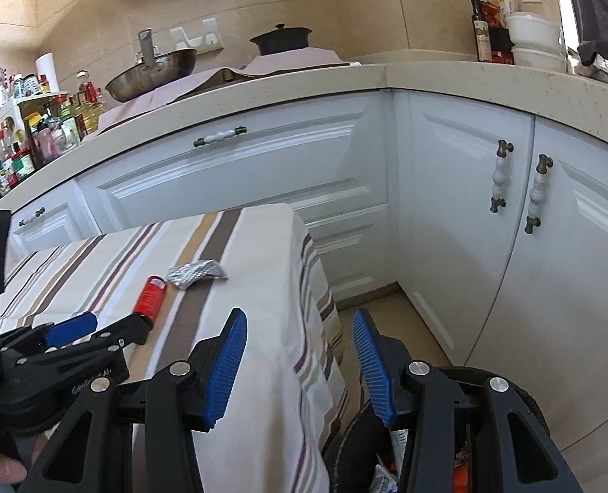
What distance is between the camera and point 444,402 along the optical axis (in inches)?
2.38

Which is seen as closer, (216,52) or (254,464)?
(254,464)

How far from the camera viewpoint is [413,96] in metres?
0.507

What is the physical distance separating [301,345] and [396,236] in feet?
2.135

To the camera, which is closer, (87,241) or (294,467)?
(294,467)

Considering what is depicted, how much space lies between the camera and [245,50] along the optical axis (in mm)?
878

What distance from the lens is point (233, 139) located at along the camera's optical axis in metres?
0.565

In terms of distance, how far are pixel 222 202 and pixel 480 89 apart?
57.8 cm

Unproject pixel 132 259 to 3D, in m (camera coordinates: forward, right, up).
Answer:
(0.328, -0.233, -0.018)

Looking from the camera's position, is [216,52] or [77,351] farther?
[216,52]

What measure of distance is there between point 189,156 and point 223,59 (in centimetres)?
62.4

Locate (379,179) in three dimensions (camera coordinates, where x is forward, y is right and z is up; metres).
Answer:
(0.699, 0.197, 0.176)

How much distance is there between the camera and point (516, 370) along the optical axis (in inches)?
14.75

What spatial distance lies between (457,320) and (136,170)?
834 mm

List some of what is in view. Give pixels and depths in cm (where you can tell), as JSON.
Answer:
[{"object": "bottle", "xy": [150, 296], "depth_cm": 22.5}, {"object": "black trash bin", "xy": [530, 402]}, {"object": "blister pack", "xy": [196, 274], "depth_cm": 24.4}]

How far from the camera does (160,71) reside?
0.579 meters

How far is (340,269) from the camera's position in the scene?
83.6cm

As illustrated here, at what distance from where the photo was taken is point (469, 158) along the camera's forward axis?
1.360ft
